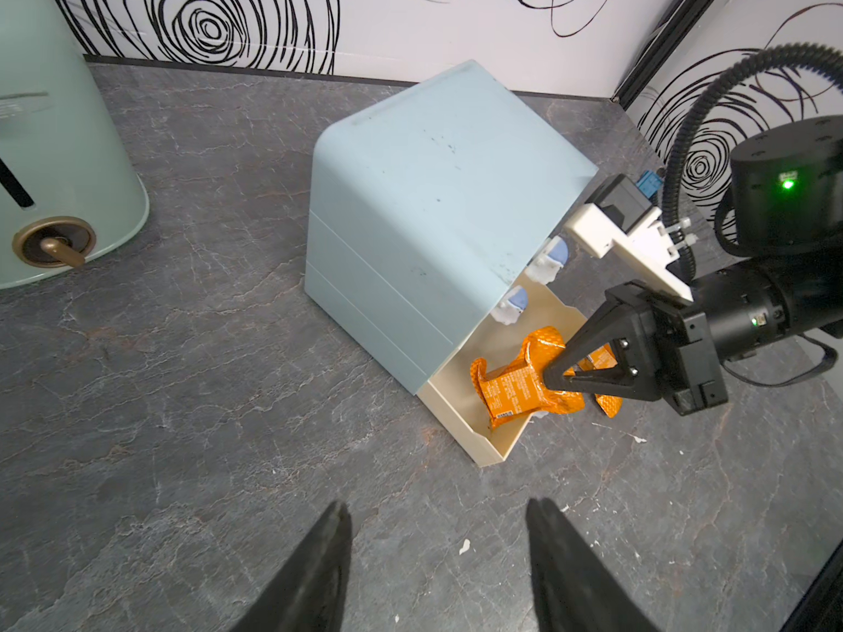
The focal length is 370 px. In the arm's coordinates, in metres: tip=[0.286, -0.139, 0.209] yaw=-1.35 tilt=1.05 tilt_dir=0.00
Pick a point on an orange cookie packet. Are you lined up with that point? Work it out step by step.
Orange cookie packet: pixel (511, 391)
Where the gripper would land if lowered vertically: (339, 534)
Gap right in the picture ≈ 0.112 m
Gap up in the picture ≈ 0.090 m
Picture right, in the arm's axes = (cos(yaw), sin(yaw)) = (cos(-1.35), sin(-1.35)) = (0.219, -0.976)
Picture up, in the arm's axes = (-sin(yaw), cos(yaw)) = (0.976, 0.219)
Move = gap right * picture right + gap up * picture up = 0.112 * (0.219, -0.976) + 0.090 * (0.976, 0.219) = (0.112, -0.090) m
Goal = tip + move = (0.286, -0.139) + (0.112, -0.090) = (0.398, -0.229) m
Length of the move = sqrt(0.112^2 + (-0.090)^2) = 0.144 m
Lined up (within 0.02 m)? 0.144 >= 0.02, so no
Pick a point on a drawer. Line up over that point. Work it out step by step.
Drawer: pixel (429, 202)
Where the gripper would land if lowered vertically: (339, 534)
Gap right in the picture ≈ 0.009 m
Gap up in the picture ≈ 0.146 m
Picture right, in the arm's axes = (cos(yaw), sin(yaw)) = (cos(-1.35), sin(-1.35)) = (0.219, -0.976)
Picture up, in the arm's axes = (-sin(yaw), cos(yaw)) = (0.976, 0.219)
Move = gap right * picture right + gap up * picture up = 0.009 * (0.219, -0.976) + 0.146 * (0.976, 0.219) = (0.144, 0.023) m
Goal = tip + move = (0.286, -0.139) + (0.144, 0.023) = (0.430, -0.116) m
Length of the move = sqrt(0.144^2 + 0.023^2) = 0.146 m
Lined up already (within 0.02 m)? 0.146 >= 0.02, so no
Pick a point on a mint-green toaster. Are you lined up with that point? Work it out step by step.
Mint-green toaster: pixel (3, 174)
Where the gripper would land if lowered vertically: (339, 534)
Gap right in the picture ≈ -0.209 m
Gap up in the picture ≈ 0.154 m
Picture right, in the arm's axes = (cos(yaw), sin(yaw)) = (cos(-1.35), sin(-1.35)) = (0.219, -0.976)
Picture up, in the arm's axes = (-sin(yaw), cos(yaw)) = (0.976, 0.219)
Move = gap right * picture right + gap up * picture up = -0.209 * (0.219, -0.976) + 0.154 * (0.976, 0.219) = (0.105, 0.238) m
Goal = tip + move = (0.286, -0.139) + (0.105, 0.238) = (0.391, 0.099) m
Length of the move = sqrt(0.105^2 + 0.238^2) = 0.260 m
Lined up (within 0.02 m)? 0.260 >= 0.02, so no
